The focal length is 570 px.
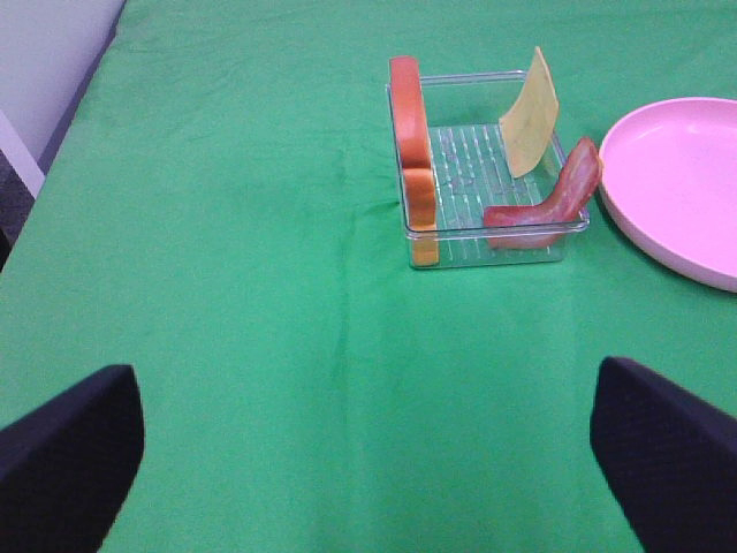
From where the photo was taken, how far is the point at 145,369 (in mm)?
398

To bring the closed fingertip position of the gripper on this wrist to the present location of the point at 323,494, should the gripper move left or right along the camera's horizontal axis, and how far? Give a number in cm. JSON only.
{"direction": "left", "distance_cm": 2.6}

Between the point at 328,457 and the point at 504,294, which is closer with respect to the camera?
the point at 328,457

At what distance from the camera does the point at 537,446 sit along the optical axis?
35.5cm

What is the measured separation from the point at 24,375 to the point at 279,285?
18.4 cm

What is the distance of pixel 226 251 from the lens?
463 mm

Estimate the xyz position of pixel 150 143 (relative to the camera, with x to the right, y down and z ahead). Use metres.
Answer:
(-0.209, -0.104, 0.552)

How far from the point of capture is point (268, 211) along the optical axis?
1.610ft

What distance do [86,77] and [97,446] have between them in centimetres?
65.7

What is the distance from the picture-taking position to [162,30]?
2.246 feet

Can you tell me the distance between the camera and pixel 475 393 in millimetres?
378

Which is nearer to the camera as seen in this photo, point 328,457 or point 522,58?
point 328,457

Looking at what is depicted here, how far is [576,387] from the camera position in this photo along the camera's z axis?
1.243 feet

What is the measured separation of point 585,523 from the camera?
0.326 meters

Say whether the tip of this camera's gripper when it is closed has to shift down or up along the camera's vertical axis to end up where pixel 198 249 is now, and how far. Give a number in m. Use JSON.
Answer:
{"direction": "up", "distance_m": 0.033}

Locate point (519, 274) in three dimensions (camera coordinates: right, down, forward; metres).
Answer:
(0.119, 0.018, 0.439)

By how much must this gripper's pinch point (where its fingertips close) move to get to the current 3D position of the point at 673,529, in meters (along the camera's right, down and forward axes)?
(0.051, 0.014, -0.026)

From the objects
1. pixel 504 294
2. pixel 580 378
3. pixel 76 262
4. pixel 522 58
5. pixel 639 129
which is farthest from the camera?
pixel 522 58

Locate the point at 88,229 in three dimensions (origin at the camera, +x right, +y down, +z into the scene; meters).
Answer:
(-0.235, -0.018, 0.483)

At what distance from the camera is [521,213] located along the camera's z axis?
443 mm

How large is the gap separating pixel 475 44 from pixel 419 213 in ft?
1.109

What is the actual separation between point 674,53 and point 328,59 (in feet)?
1.225

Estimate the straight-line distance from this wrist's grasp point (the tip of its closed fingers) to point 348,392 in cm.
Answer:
26.9

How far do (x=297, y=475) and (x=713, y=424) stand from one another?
0.297m

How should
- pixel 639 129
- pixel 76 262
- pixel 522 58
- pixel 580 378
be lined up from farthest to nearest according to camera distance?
pixel 522 58, pixel 639 129, pixel 76 262, pixel 580 378

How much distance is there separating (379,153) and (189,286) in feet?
0.693

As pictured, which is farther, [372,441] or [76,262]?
[76,262]
